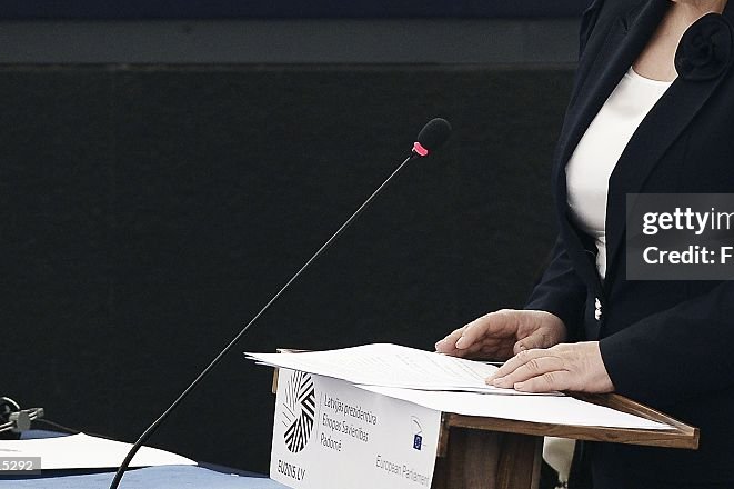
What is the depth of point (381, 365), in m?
10.918
